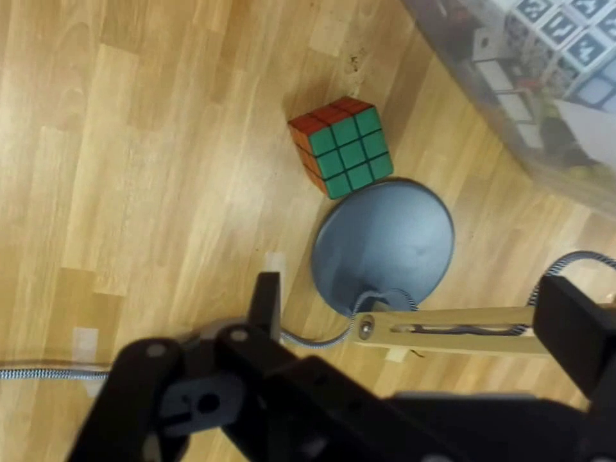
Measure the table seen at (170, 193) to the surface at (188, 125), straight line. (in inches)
Best guess: 2.2 inches.
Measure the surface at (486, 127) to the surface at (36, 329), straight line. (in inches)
Best guess: 16.7 inches.
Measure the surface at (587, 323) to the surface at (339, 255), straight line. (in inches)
Best guess: 12.5 inches.
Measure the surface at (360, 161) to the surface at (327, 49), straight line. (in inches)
Best guess: 3.7 inches.
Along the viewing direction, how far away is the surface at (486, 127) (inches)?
It's 17.0 inches away.
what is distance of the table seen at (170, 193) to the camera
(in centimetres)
Close to 37.6 centimetres.
